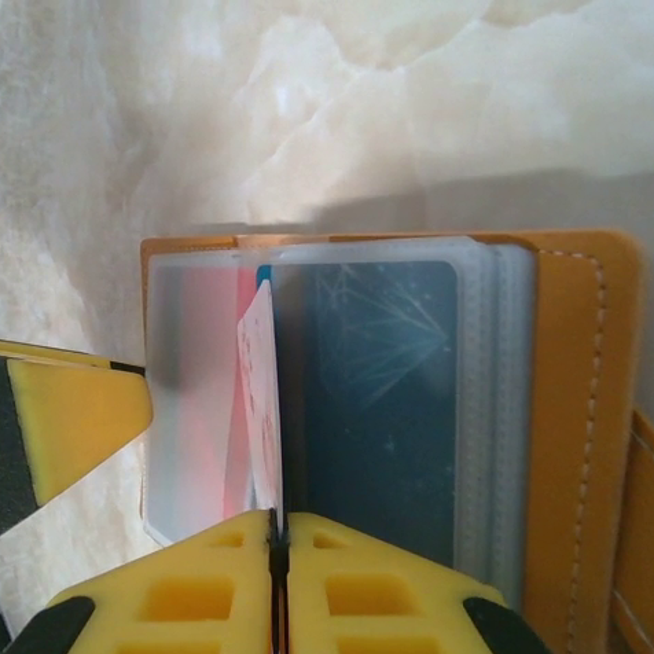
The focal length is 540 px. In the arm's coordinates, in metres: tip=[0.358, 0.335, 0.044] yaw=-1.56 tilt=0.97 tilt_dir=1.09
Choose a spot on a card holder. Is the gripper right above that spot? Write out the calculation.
Card holder: at (588, 289)
Going straight down, the gripper lands at: (346, 518)
Offset right in the picture ≈ 0.039 m
Offset up in the picture ≈ 0.043 m
Picture right, in the arm's axes = (cos(yaw), sin(yaw)) = (cos(-1.56), sin(-1.56)) = (0.011, -1.000)
Picture up, in the arm's axes = (-sin(yaw), cos(yaw)) = (1.000, 0.011)
Move = offset right · picture right + offset up · picture up = 0.039 · (0.011, -1.000) + 0.043 · (1.000, 0.011) = (0.043, -0.039) m
Target = tip + move = (0.358, 0.335) + (0.043, -0.039) = (0.401, 0.296) m
Distance to move = √(0.043² + (-0.039)²) = 0.058 m
Lined up (within 0.02 m)? 0.058 ≥ 0.02, so no
